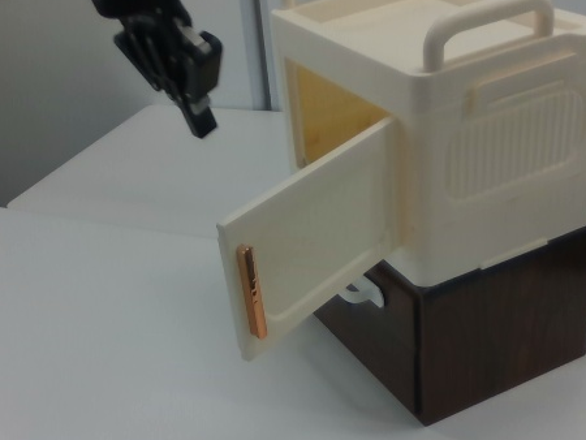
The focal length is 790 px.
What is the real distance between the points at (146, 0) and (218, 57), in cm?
6.9
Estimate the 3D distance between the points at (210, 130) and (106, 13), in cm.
13.8
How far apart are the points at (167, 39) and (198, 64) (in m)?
0.035
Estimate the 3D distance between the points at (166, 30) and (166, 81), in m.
0.063
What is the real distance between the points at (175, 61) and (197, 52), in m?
0.041
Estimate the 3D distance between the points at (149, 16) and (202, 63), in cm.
5.6
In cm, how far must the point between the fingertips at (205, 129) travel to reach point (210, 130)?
0.8
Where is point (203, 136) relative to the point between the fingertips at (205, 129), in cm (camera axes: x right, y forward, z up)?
-0.1, -0.8, -0.7
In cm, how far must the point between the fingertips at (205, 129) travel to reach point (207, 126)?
1.8
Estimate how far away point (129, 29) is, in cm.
64.7
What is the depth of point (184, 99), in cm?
65.7
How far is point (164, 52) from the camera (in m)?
0.624
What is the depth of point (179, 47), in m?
0.614
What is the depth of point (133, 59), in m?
0.678
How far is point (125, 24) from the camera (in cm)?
64.7
